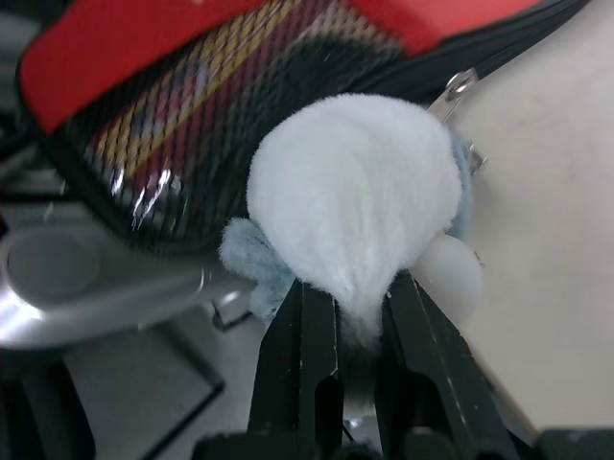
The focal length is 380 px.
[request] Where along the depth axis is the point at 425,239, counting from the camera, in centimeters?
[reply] The camera sees the point at 425,239 at a depth of 8.1 cm.
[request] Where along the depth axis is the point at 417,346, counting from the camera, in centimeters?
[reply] The camera sees the point at 417,346 at a depth of 6.4 cm.
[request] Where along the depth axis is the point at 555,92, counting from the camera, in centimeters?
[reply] The camera sees the point at 555,92 at a depth of 13.7 cm.
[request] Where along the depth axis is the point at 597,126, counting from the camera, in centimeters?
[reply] The camera sees the point at 597,126 at a depth of 13.5 cm.
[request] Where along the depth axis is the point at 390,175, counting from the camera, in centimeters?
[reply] The camera sees the point at 390,175 at a depth of 7.7 cm.
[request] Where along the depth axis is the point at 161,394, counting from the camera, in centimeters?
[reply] The camera sees the point at 161,394 at a depth of 83.7 cm.
